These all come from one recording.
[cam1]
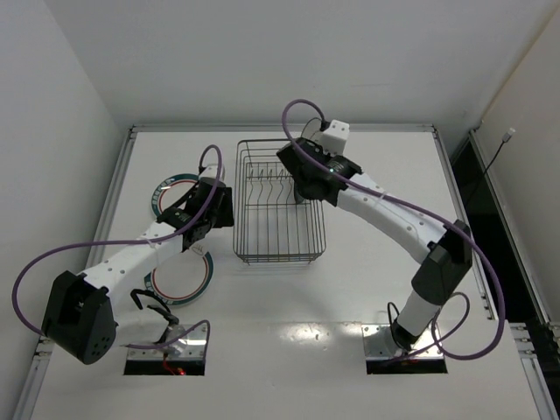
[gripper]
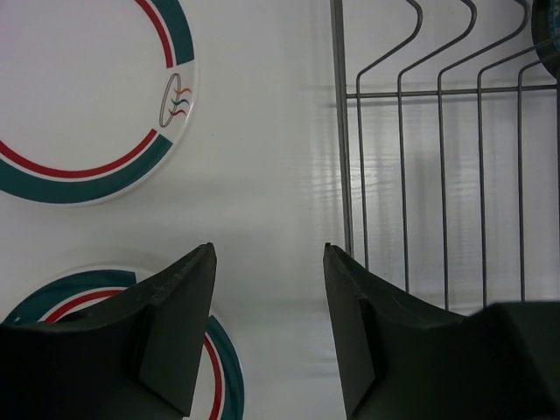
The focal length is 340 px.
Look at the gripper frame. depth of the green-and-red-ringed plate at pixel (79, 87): 26cm
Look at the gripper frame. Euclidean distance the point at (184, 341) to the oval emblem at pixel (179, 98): 20cm
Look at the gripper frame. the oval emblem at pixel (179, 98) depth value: 25cm
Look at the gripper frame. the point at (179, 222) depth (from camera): 27cm
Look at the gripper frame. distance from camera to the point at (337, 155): 27cm
